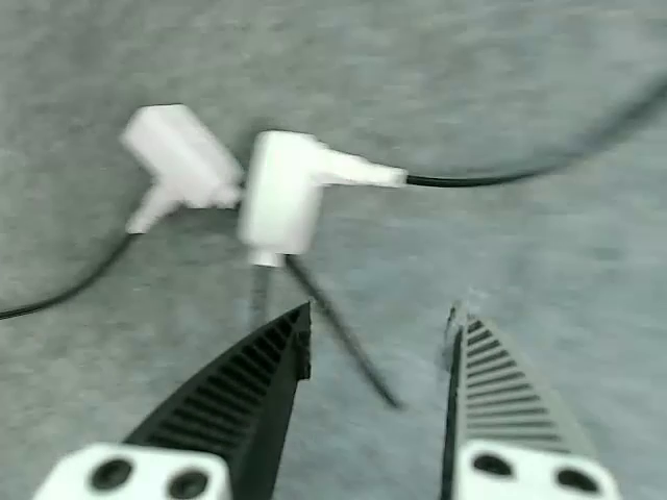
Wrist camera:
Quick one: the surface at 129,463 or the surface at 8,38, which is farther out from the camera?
surface at 8,38
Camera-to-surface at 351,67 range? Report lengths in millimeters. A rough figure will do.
204
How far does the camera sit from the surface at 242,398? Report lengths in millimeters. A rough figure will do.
95
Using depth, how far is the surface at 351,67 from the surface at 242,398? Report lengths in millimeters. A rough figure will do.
156
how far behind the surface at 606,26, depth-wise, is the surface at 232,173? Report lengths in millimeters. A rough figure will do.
48
